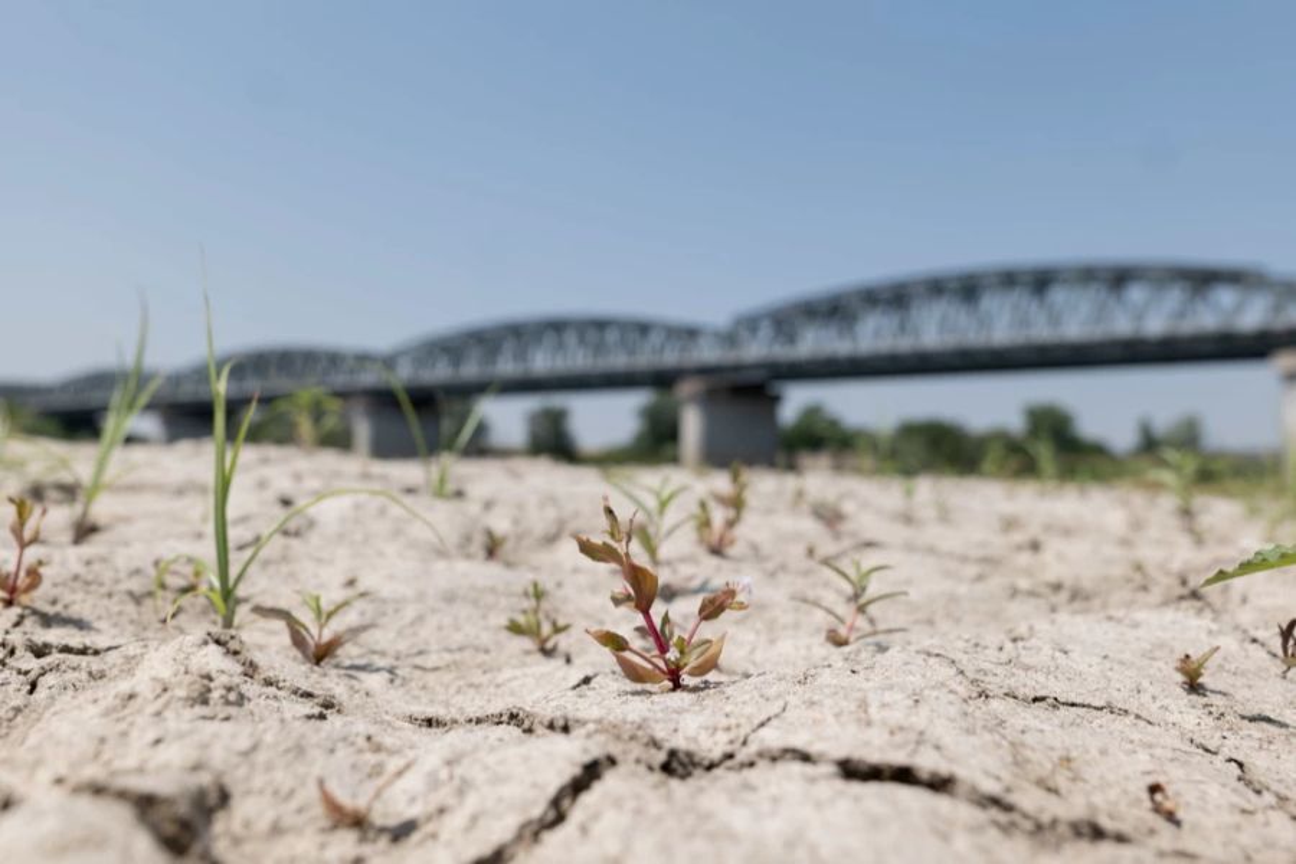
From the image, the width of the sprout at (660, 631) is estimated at 4.9 centimetres.
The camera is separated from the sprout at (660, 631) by 29.7 centimetres.
